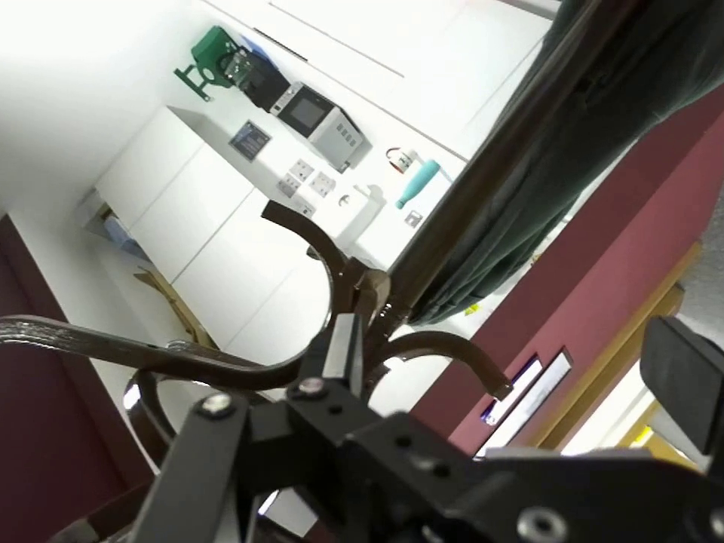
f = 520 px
Prompt: Tell me whether the spot at (610,387) is closer to the camera than the spot at (316,261).
Response: Nope.

Prompt: I need the actual distance from the spot at (90,111) to the spot at (457,256), not the on-screen one. No need to be exact. Reply in plain English.
Response: The estimated distance from the spot at (457,256) to the spot at (90,111) is 347 centimetres.

Prompt: What is the depth value of the spot at (19,237)? No need to be exact. Reply in plain English.
Response: Relative to the camera, the spot at (19,237) sits at a depth of 321 centimetres.

Prompt: 180 centimetres — is the spot at (270,280) closer than that to the camera?
Response: Nope.

Prompt: What's the camera's distance to the spot at (457,256)? No need to be exact. Reply in plain English.
Response: The camera depth at the spot at (457,256) is 53 centimetres.

Prompt: How far from the camera would you say the spot at (90,111) is? No need to be exact. Reply in plain English.
Response: Seen from the camera, the spot at (90,111) lies at a depth of 334 centimetres.

